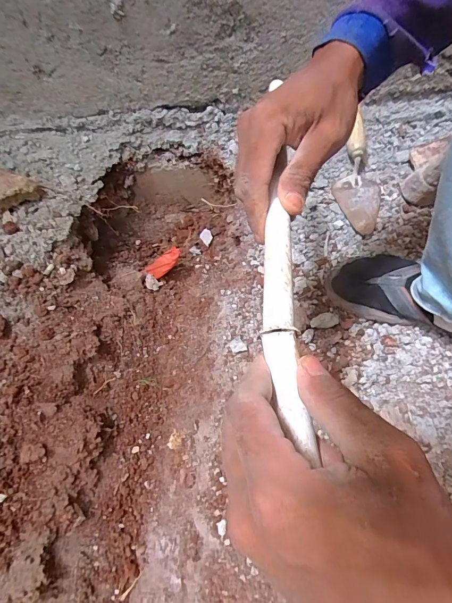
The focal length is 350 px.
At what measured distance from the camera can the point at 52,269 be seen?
58.8cm

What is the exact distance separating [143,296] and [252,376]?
0.523 meters

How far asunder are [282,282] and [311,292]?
31.8cm

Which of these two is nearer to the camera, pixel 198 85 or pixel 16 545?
pixel 16 545

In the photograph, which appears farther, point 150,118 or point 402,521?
point 150,118

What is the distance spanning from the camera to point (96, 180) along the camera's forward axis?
2.241 feet

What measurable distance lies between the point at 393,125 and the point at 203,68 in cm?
38.0

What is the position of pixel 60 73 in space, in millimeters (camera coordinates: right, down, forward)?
(-291, -401, 612)

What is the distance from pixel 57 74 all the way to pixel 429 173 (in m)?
0.657

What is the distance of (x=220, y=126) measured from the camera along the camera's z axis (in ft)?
2.290

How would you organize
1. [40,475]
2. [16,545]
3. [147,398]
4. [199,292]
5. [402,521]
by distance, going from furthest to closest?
[199,292]
[147,398]
[40,475]
[16,545]
[402,521]

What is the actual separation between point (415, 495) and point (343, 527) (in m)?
0.034

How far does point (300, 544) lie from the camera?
12.9cm

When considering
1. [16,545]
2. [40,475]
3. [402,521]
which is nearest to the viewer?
[402,521]

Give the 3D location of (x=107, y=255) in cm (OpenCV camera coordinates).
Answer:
(-25.8, -10.0, 76.0)

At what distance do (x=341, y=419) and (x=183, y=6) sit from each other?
0.641 meters

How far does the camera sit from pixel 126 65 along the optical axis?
1.989 ft

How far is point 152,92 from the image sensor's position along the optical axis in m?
0.648

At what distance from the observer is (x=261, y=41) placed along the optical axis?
58.6 centimetres

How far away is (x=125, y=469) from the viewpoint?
1.760 feet

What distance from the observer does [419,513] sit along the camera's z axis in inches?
5.25

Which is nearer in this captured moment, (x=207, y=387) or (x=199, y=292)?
(x=207, y=387)

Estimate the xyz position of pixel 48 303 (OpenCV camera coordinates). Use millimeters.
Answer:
(-287, 4, 561)
